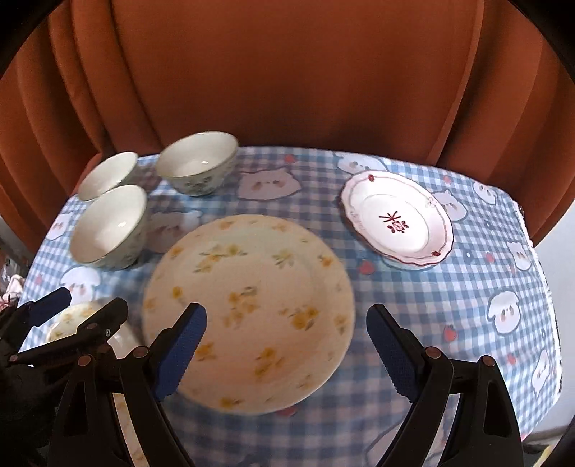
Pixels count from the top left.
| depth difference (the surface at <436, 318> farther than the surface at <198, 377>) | 6.3 centimeters |
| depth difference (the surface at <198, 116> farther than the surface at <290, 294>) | 11.3 centimeters |
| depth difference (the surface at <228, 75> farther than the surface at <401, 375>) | 20.3 centimeters |
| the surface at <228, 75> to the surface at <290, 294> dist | 34.2 centimeters |
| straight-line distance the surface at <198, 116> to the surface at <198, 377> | 40.5 centimeters |
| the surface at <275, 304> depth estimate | 21.8 centimeters |
